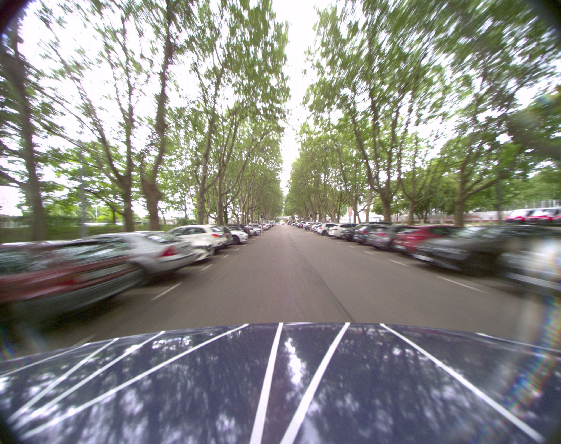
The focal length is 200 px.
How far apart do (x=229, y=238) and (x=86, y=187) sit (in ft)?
51.6

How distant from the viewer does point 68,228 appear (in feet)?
48.9

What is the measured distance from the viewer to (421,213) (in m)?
53.5

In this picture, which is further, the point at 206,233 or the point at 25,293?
the point at 206,233

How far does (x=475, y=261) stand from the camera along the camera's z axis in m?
5.23

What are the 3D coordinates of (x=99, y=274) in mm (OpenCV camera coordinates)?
(-3158, 876, 3425)

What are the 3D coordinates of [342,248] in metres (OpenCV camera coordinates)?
(3.84, 1.50, 12.35)

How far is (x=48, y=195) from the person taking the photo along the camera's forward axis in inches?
580

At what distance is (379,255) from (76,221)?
71.4 ft

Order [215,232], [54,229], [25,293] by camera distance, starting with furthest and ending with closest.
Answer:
[54,229], [215,232], [25,293]

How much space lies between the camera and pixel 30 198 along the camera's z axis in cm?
1175

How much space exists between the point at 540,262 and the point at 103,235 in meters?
28.5

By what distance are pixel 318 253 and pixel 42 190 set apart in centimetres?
1712

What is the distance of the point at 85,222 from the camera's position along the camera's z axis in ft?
48.3

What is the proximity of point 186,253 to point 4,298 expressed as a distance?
11.1 ft

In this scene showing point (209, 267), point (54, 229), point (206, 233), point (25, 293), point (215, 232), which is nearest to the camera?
point (25, 293)

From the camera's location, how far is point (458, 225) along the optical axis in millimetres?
19199

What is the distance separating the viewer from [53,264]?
10.2 feet

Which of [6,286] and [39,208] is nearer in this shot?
[6,286]

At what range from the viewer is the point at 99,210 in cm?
3188

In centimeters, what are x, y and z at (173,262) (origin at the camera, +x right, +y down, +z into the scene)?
(-289, 101, 525)

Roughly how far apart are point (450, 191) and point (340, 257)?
5129cm

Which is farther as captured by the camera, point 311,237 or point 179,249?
point 311,237
